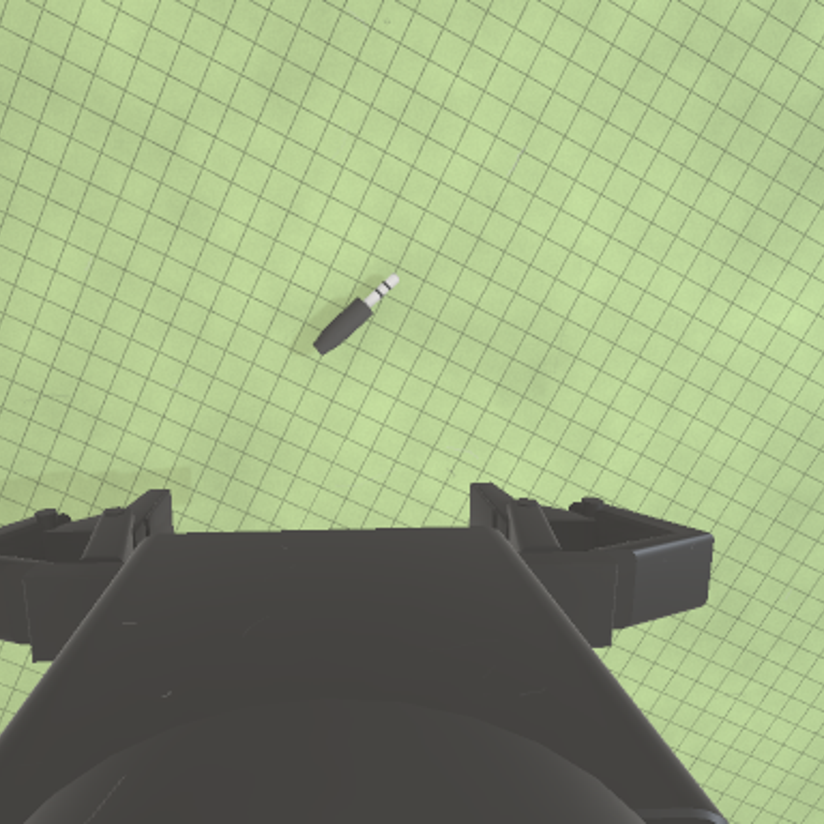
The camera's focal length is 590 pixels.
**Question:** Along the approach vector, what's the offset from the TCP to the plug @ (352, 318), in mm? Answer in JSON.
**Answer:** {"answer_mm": 48}

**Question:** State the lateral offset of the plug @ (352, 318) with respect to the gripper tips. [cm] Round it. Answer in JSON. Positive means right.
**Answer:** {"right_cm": 1}

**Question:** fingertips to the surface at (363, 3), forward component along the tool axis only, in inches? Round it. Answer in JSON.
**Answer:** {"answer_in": 2}

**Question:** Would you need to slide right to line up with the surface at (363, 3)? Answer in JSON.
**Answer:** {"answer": true}

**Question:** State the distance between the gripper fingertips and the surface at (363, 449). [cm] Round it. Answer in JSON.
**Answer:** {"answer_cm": 6}

